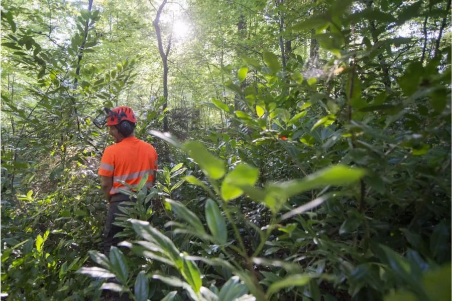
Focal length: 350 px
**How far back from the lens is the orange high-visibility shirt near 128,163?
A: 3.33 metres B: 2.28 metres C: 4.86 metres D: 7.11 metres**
A

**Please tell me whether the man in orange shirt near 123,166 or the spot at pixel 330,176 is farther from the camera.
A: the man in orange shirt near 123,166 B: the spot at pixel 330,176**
A

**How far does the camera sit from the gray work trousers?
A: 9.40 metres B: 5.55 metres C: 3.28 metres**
C

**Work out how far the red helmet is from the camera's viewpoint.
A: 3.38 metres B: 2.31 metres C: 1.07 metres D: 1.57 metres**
A

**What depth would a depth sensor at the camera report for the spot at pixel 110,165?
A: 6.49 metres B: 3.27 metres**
B

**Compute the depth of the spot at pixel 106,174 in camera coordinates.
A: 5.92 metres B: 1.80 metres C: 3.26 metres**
C

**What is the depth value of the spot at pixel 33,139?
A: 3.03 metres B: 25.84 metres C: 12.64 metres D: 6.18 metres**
A

